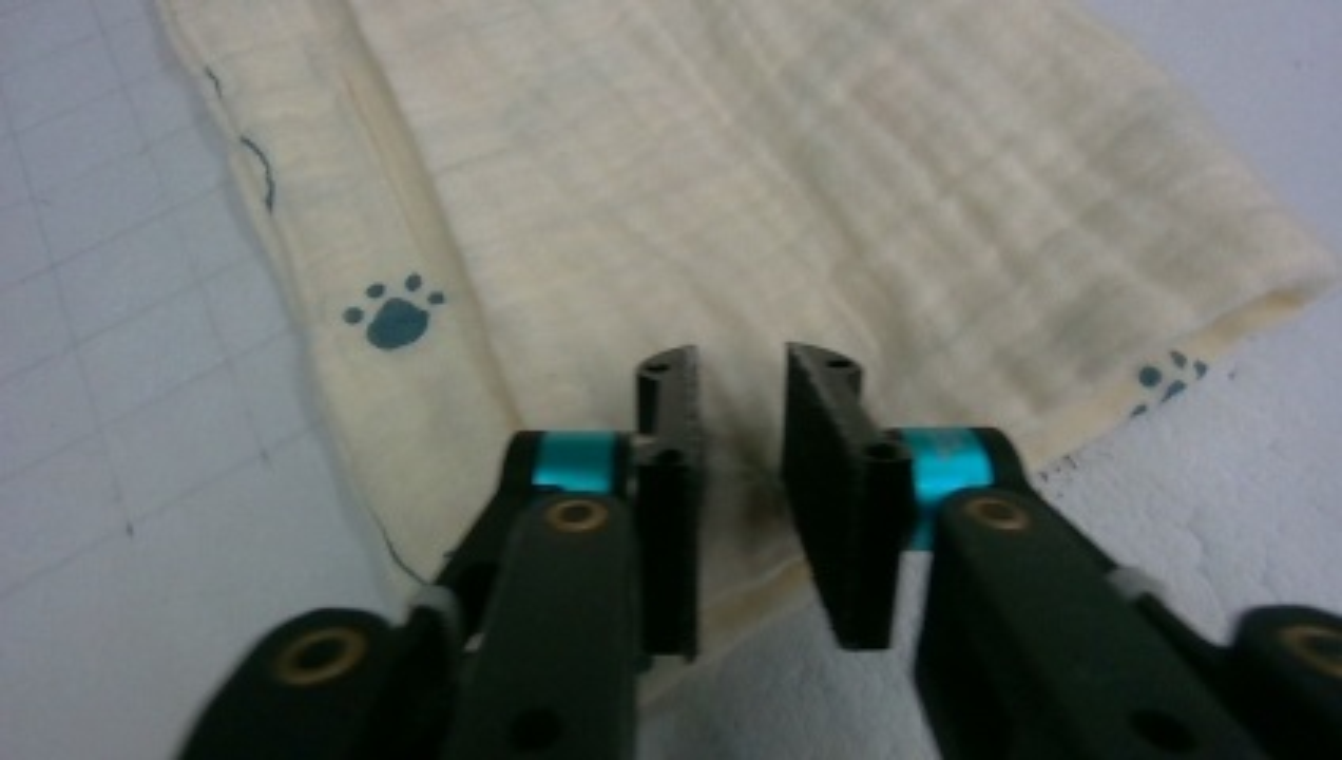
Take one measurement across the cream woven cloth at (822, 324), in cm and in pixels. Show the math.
True size ≈ 17.1 cm
Edges: (305, 324), (1267, 324)
Size in pixels = 1267 − 305 = 962 px
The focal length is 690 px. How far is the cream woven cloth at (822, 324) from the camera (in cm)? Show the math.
Depth = focal length × true size ÷ size in pixels = 690 × 17.1 ÷ 962 = 12.3 cm
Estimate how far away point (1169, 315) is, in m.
0.120
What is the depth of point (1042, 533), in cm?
6.4
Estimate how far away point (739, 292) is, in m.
0.125
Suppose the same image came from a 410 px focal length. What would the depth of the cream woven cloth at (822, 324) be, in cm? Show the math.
Depth = focal length × true size ÷ size in pixels = 410 × 17.1 ÷ 962 = 7.3 cm
